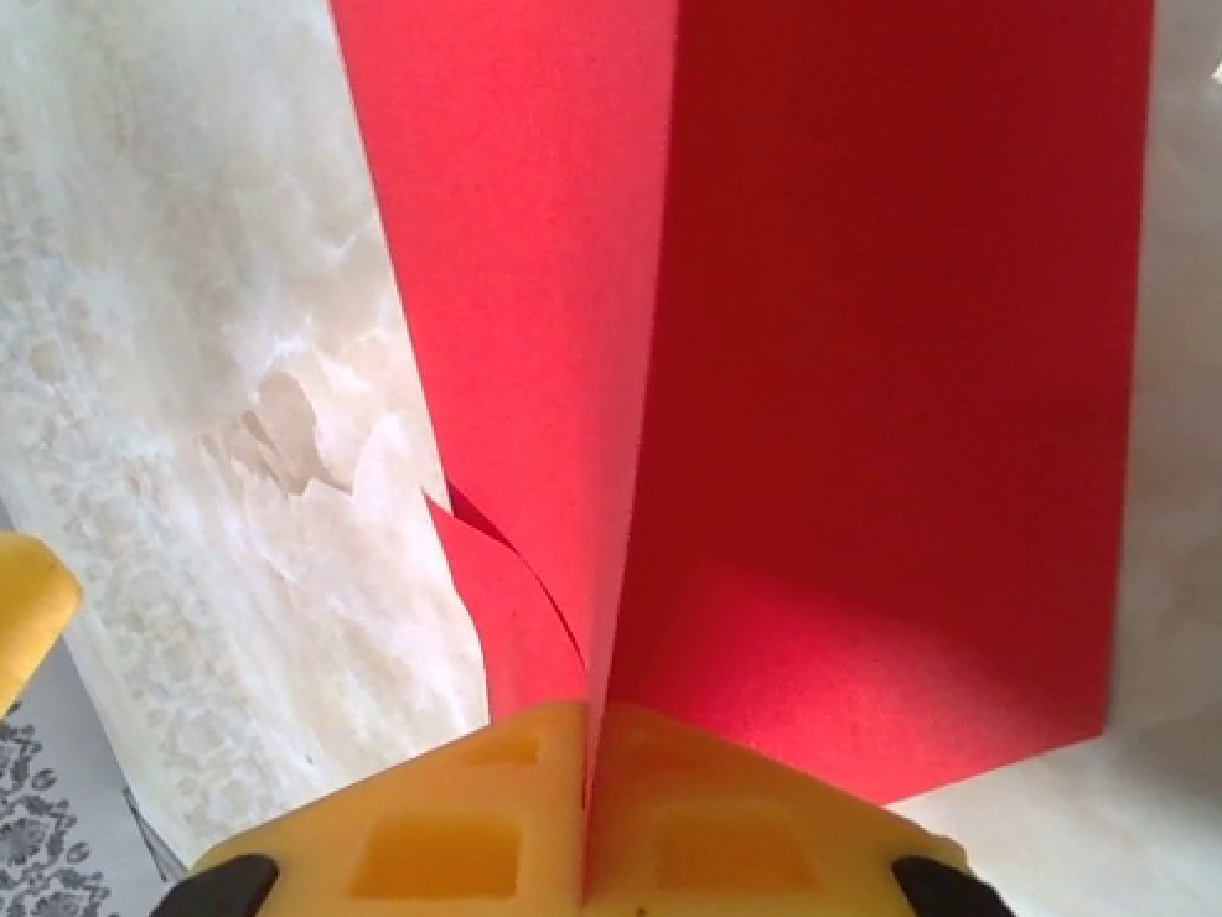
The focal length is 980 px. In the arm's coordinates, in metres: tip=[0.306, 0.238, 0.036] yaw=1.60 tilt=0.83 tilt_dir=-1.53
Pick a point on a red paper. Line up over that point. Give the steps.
Red paper: at (858, 273)
Spot straight below the gripper: (742, 643)
Error right in the picture ≈ 0.008 m
Error up in the picture ≈ 0.046 m
Picture right, in the arm's axes = (cos(yaw), sin(yaw)) = (cos(1.60), sin(1.60)) = (-0.029, 1.000)
Picture up, in the arm's axes = (-sin(yaw), cos(yaw)) = (-1.000, -0.029)
Move = error right * picture right + error up * picture up = 0.008 * (-0.029, 1.000) + 0.046 * (-1.000, -0.029) = (-0.046, 0.007) m
Goal = tip + move = (0.306, 0.238) + (-0.046, 0.007) = (0.260, 0.245) m
Distance to move = sqrt((-0.046)^2 + 0.007^2) = 0.047 m
Lined up before moving (within 0.02 m)? 0.047 >= 0.02, so no
